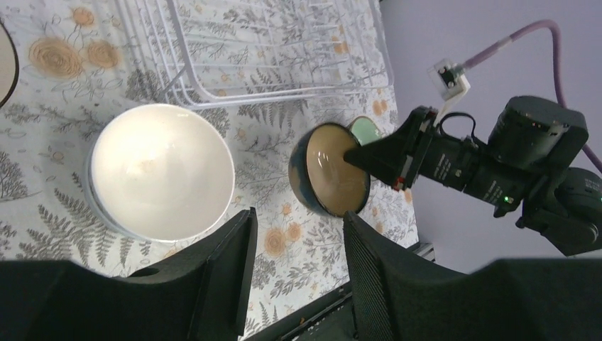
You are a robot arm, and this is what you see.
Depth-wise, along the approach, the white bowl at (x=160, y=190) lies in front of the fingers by 4.0 inches.
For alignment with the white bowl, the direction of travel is left.
